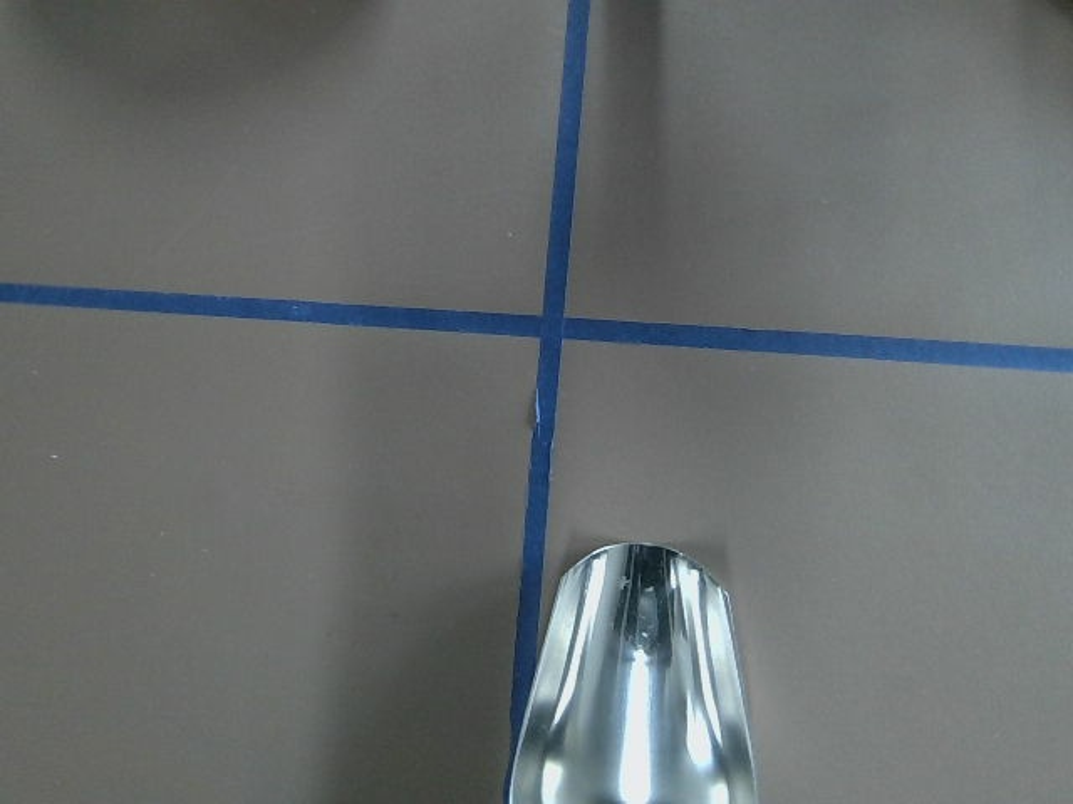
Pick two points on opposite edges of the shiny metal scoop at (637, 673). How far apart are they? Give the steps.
Physical size ~ 8.6 cm
Endpoints: (535, 673), (741, 673)
Size in pixels = 741 - 535 = 206 px
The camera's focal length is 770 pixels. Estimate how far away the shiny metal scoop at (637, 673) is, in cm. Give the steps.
Distance = focal length * physical size / size in pixels = 770 * 8.6 / 206 = 32.1 cm
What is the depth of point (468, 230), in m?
0.357
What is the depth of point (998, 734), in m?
0.324
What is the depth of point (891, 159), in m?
0.334
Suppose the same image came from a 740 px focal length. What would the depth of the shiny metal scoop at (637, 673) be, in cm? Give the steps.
Distance = focal length * physical size / size in pixels = 740 * 8.6 / 206 = 30.9 cm
